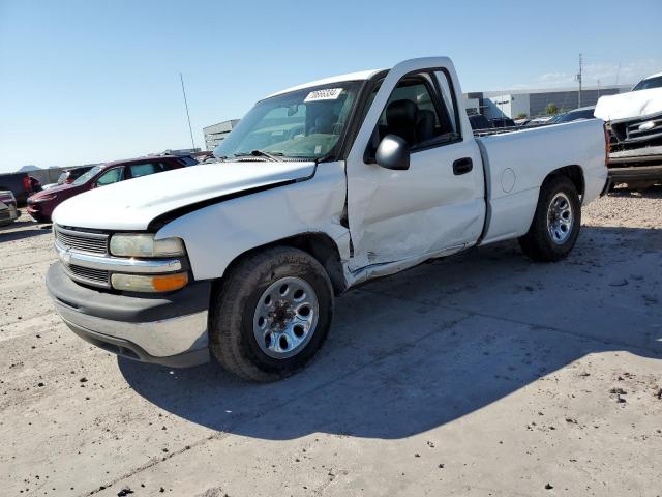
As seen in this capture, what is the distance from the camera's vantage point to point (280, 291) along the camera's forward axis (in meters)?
3.54

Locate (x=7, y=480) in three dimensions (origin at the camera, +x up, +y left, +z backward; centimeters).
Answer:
(-122, 170, -281)

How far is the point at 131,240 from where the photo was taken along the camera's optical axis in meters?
3.15

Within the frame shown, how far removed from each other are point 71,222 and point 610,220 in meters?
7.32

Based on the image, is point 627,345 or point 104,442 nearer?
point 104,442

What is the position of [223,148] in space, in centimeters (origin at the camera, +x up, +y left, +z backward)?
(89, 96, -478)

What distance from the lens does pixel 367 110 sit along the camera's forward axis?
13.1ft

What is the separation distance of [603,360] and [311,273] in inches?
79.0

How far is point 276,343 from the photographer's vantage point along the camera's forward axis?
3.57 meters

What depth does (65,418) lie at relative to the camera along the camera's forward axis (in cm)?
341

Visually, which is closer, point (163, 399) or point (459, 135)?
point (163, 399)

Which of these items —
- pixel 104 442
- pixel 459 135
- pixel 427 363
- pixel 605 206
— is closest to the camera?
pixel 104 442

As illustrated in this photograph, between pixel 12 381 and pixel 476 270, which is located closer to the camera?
pixel 12 381

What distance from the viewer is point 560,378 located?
10.9ft

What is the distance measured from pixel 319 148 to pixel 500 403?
212 centimetres

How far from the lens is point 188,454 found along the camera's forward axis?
114 inches

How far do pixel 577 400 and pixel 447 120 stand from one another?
2537 mm

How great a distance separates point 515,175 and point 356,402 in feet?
9.64

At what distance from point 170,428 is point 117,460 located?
1.18 feet

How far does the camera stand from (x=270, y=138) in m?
4.43

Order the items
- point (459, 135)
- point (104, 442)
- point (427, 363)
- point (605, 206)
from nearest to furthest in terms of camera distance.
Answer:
point (104, 442) < point (427, 363) < point (459, 135) < point (605, 206)

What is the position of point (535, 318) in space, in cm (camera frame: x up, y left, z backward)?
(-57, -166, -434)

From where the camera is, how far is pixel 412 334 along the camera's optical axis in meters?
4.22
